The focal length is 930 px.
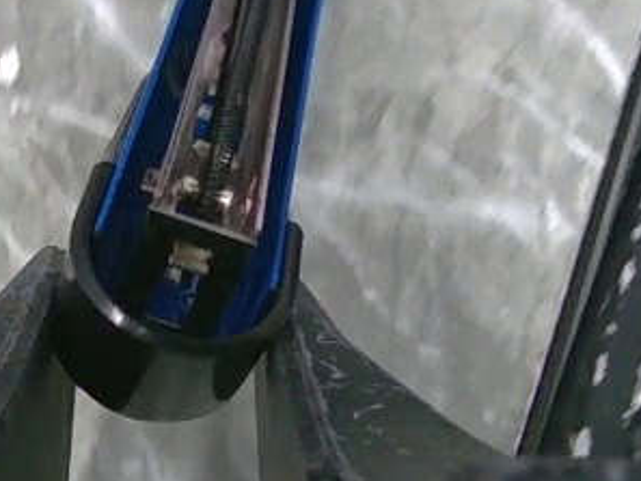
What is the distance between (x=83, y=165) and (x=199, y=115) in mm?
80

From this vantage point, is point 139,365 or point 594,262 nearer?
point 139,365

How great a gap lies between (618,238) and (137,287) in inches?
5.24

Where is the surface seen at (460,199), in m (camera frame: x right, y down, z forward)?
(0.031, -0.010, 0.213)

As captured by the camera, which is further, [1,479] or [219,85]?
[219,85]

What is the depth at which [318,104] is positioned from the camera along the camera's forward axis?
0.213m

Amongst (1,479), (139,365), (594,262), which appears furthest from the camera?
(594,262)

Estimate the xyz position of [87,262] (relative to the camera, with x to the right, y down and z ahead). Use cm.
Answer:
(-3.0, 0.3, 11.7)

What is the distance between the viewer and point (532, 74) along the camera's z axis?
8.83 inches

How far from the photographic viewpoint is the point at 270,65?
13.0cm

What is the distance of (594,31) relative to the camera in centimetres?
23.0

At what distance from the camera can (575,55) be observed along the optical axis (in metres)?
0.227

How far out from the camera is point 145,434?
189mm

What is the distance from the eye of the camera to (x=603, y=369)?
208 millimetres

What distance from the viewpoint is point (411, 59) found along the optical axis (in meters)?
0.220

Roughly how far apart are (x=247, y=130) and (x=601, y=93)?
0.126 meters

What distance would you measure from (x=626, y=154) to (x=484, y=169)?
0.034 m

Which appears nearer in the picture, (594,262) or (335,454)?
(335,454)

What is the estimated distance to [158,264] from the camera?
118 mm

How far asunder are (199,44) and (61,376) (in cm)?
5.4

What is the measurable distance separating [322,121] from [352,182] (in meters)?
0.016

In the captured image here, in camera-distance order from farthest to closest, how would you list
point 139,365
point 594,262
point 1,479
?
point 594,262 → point 139,365 → point 1,479

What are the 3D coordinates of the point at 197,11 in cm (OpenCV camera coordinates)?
(-1.8, -3.4, 13.5)
